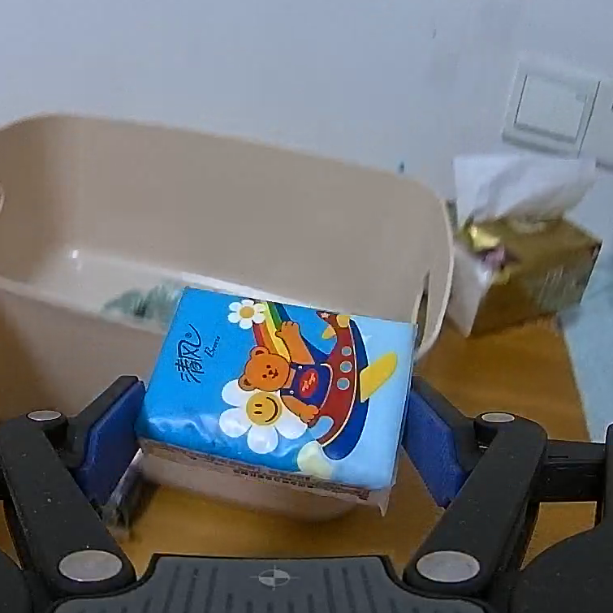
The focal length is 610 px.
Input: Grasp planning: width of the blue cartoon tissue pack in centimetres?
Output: 5.6
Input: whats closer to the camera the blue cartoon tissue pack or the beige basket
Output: blue cartoon tissue pack
